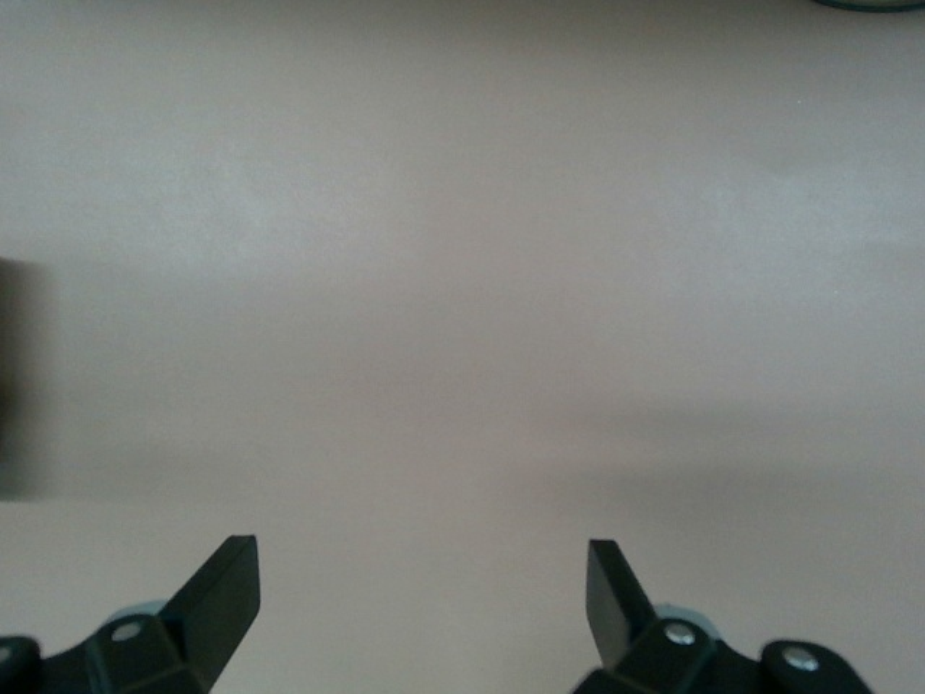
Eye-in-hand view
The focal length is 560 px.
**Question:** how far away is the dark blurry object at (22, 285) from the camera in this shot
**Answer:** 55.9 cm.

